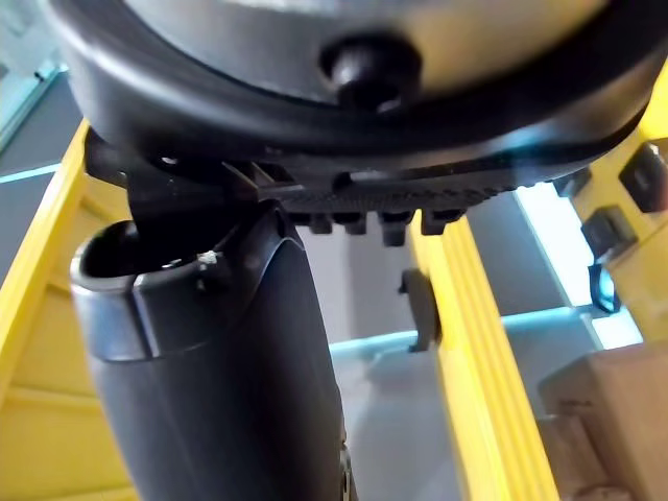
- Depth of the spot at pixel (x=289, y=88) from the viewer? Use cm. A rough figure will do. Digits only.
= 6
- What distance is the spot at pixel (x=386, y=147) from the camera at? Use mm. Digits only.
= 62
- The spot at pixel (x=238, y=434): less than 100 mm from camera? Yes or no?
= Yes.
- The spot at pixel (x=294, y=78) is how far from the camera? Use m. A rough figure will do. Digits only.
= 0.06
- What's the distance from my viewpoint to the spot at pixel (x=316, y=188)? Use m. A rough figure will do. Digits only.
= 0.08
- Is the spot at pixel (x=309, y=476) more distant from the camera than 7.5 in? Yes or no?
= No.
